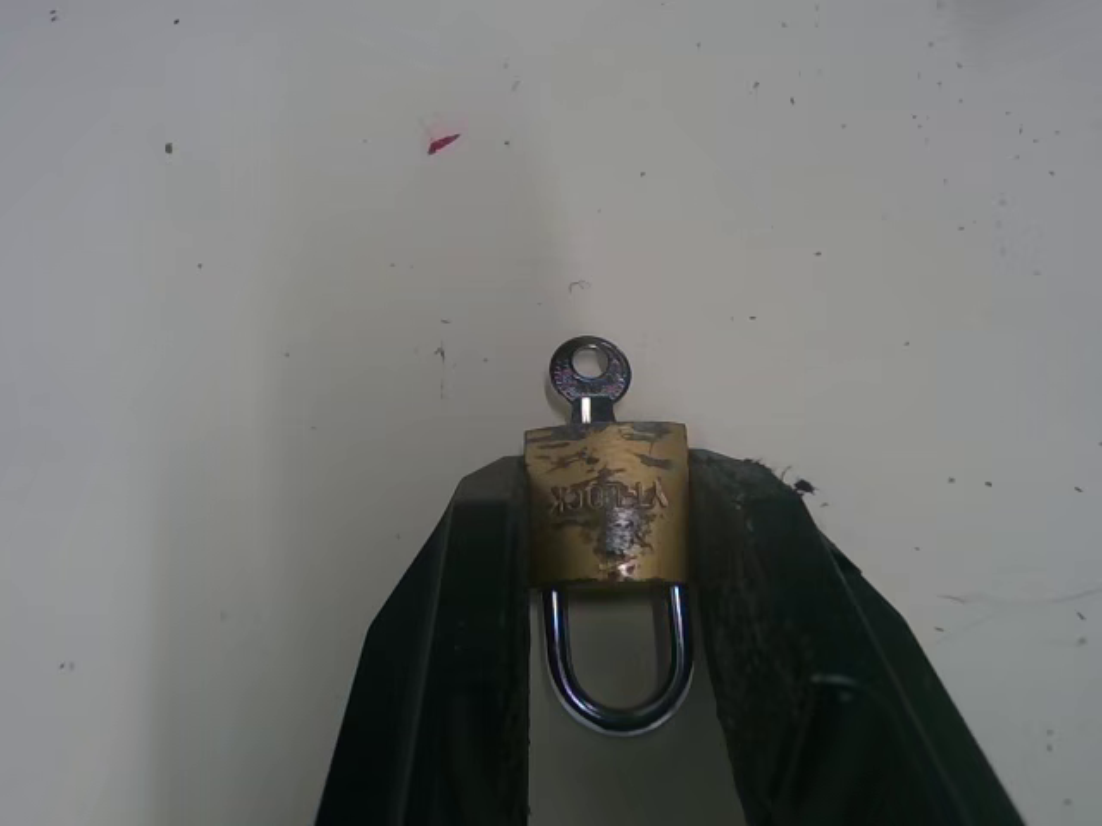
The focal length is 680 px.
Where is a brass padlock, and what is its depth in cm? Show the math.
Position in the image: (606, 477)
Edges: (604, 339), (611, 733)
Size in the image = √((611 - 604)² + (733 - 339)²) = 394 px
True size ≈ 5.7 cm
Depth = focal length × true size / size in the image = 680 × 5.7 / 394 = 9.8 cm
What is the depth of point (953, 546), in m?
0.099
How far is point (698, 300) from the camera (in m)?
0.114
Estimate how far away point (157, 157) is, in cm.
13.2
